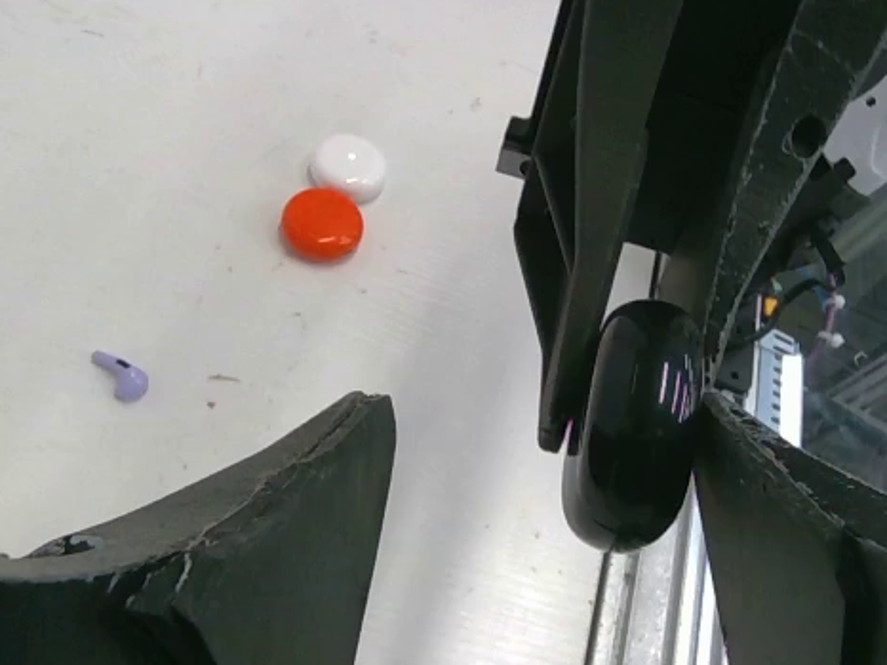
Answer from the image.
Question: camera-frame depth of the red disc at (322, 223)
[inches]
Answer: 17.8 in

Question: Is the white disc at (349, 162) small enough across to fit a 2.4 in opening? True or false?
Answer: True

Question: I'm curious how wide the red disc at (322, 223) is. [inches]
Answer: 1.9 in

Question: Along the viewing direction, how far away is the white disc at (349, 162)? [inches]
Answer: 19.0 in

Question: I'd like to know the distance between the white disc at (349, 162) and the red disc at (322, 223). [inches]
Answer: 2.1 in

